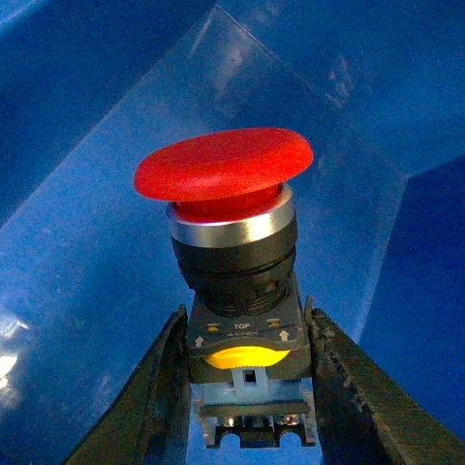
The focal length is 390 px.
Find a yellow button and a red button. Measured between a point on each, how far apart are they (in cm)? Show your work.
Yellow button: pixel (244, 356), depth ≈ 8.4 cm
Red button: pixel (225, 171), depth ≈ 7.5 cm
Offset in the image plane ≈ 3.9 cm
Depth offset = 8.4 - 7.5 = 0.9 cm
Straight-line distance = sqrt(offset in the image plane^2 + depth offset^2) = sqrt(3.9^2 + 0.9^2) = 4.0 cm
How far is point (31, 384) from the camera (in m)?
0.245
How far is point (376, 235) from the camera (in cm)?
43.3
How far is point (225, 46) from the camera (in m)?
0.415
